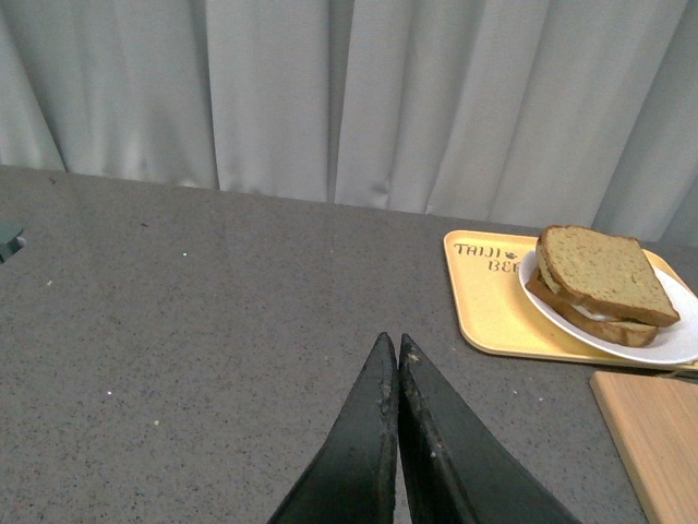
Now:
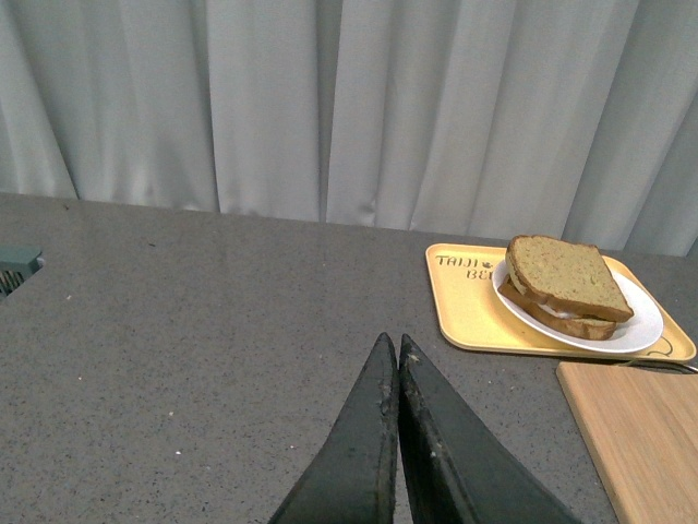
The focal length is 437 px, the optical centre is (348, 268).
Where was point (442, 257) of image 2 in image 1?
[461, 245]
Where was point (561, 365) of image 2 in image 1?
[596, 374]
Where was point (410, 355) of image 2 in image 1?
on the gripper
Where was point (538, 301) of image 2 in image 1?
[572, 302]
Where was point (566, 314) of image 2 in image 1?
[603, 317]
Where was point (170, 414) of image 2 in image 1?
[156, 423]
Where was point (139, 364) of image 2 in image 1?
[123, 362]
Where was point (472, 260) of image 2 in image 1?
[495, 249]
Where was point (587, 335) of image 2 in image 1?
[625, 341]
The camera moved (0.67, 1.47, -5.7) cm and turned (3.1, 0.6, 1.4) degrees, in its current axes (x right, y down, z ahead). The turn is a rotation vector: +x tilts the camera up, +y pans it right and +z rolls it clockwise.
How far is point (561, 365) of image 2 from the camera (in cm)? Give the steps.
Match in image 1: (596, 374)
Lens distortion: small
With the camera's turn undone = (596, 374) rotated by (-3.1, -0.6, -1.4) degrees = (596, 393)
Shift in x = 596 - 561 = 35 px
Pixels from centre = 596 - 348 = 248 px
Depth = (focal length * move right - pixels from centre * move ahead) / shift = (437 * 0.67 - 248 * (-5.7)) / 35 = (292.79 - (-1413.6)) / 35 = 1706.39 / 35 = 48.8 cm
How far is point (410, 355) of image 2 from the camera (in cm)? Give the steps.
Match in image 1: it moves with the camera, so can't triangulate
Depth ≈ 8.8 cm
